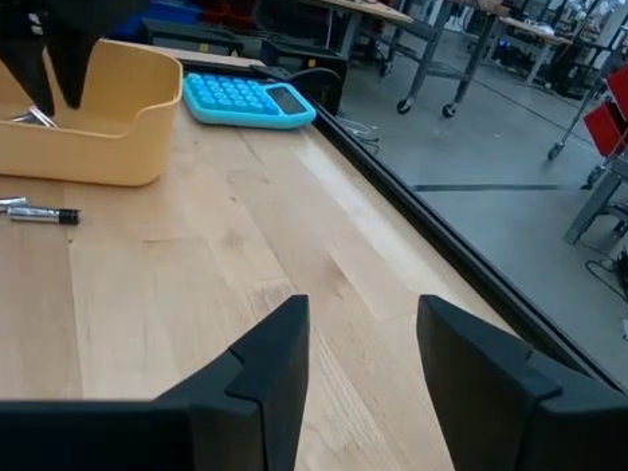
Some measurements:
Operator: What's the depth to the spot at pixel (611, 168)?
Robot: In this image, the depth of the spot at pixel (611, 168) is roughly 2.39 m.
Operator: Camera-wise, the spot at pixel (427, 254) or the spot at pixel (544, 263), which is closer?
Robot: In this photo, of the spot at pixel (427, 254) and the spot at pixel (544, 263), the one closer to the camera is the spot at pixel (427, 254).
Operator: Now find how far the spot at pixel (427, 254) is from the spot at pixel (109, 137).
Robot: In the real scene, the spot at pixel (109, 137) and the spot at pixel (427, 254) are separated by 0.29 m, point to point.
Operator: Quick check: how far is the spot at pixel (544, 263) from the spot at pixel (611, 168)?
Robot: Taking depth into account, the spot at pixel (544, 263) and the spot at pixel (611, 168) are 0.74 m apart.
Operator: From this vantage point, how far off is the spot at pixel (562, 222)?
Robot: The depth of the spot at pixel (562, 222) is 2.73 m.
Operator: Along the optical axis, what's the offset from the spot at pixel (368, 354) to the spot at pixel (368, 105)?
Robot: In this image, the spot at pixel (368, 105) is behind the spot at pixel (368, 354) by roughly 3.40 m.
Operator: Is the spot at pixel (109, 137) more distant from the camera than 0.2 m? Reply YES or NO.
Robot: YES
